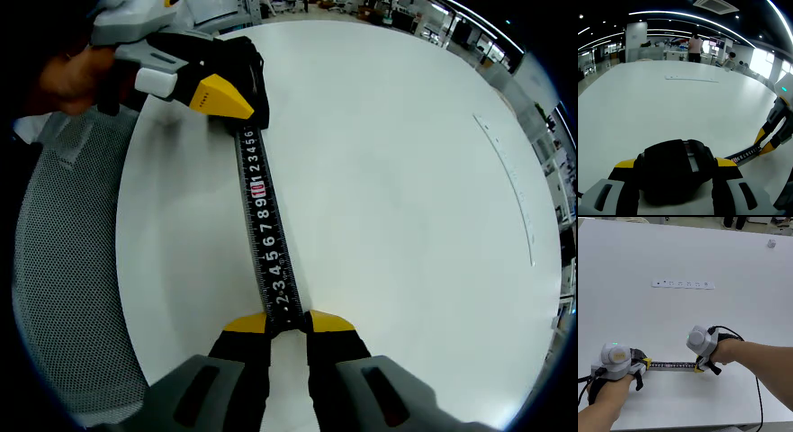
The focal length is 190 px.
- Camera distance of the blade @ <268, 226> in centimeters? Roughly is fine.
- 13 centimeters.
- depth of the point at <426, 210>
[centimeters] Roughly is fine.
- 14 centimeters.
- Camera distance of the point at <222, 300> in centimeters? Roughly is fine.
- 13 centimeters.
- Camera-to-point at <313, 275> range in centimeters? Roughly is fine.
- 13 centimeters.
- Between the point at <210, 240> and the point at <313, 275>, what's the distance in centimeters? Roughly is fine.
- 8 centimeters.
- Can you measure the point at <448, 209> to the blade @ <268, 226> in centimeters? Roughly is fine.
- 17 centimeters.
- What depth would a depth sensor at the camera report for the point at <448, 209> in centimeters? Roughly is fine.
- 14 centimeters.
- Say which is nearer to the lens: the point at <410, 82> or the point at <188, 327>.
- The point at <188, 327>.
